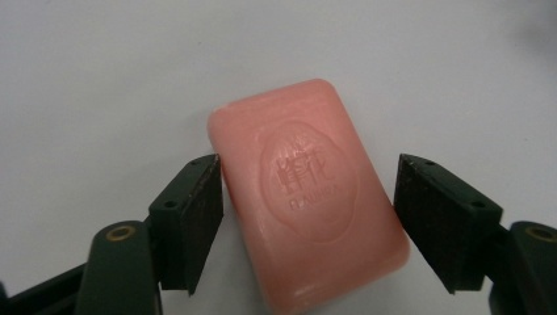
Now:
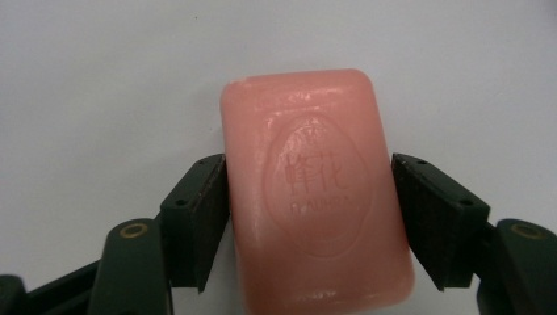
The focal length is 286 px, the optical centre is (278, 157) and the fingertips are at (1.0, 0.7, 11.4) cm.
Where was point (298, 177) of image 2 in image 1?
[291, 178]
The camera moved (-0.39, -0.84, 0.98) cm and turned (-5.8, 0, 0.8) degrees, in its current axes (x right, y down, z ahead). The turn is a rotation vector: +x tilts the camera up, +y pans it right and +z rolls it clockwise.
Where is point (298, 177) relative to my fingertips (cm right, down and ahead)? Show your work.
In image 1: (291, 178)
Lens distortion: small
With the camera's turn undone = (291, 178) rotated by (5.8, 0, -0.8) degrees = (291, 149)
Disparity in y = 149 - 177 = -28 px
Pixels from centre = 149 - 157 = -8 px
Depth = (focal length * move down - pixels from centre * move ahead) / disparity = (286 * (-0.84) - (-8) * 0.98) / (-28) = (-240.24 - (-7.84)) / (-28) = -232.4 / (-28) = 8.3 cm
Right of the camera = (x - centre x) * depth / focal length = (298 - 278) * 8.3 / 286 = 0.6 cm
Down from the camera = (y - centre y) * depth / focal length = (177 - 157) * 8.3 / 286 = 0.6 cm
From the fingertips = (right, down, depth) - fingertips = (0.6, 0.6, 8.3) - (1.0, 0.7, 11.4) = (-0.4, -0.1, -3.1) cm
Between the fingers? maybe
